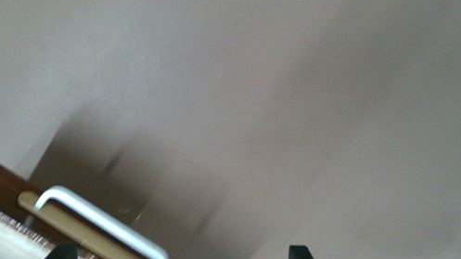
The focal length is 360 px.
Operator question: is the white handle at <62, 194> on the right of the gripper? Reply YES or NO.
NO

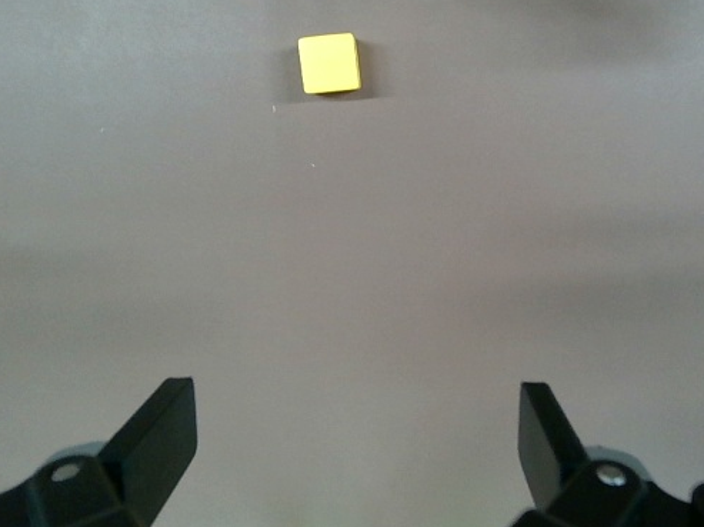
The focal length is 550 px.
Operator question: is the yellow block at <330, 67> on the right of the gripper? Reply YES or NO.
NO

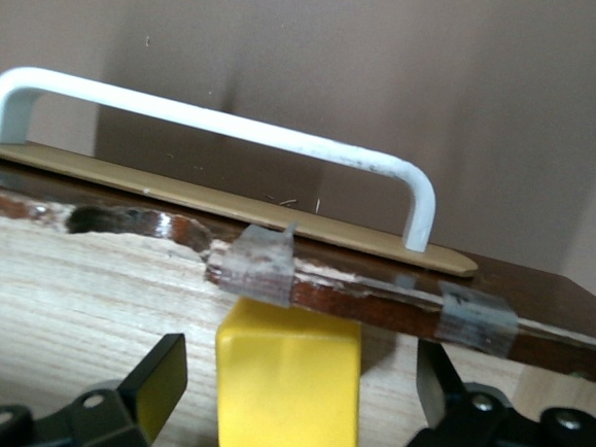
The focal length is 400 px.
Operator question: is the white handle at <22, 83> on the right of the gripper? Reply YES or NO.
NO

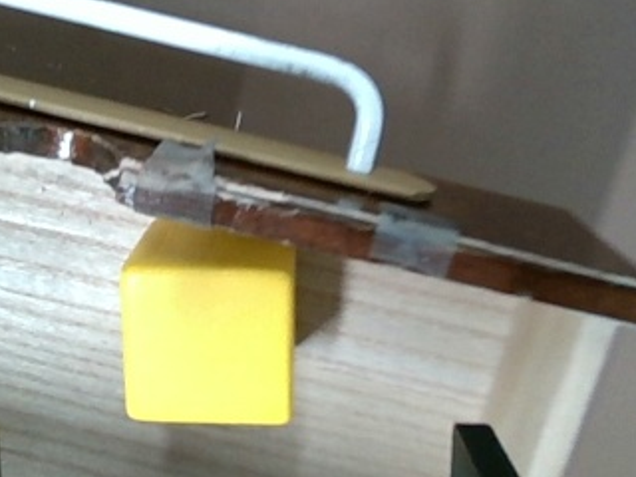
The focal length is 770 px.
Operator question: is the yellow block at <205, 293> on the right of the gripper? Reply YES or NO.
NO

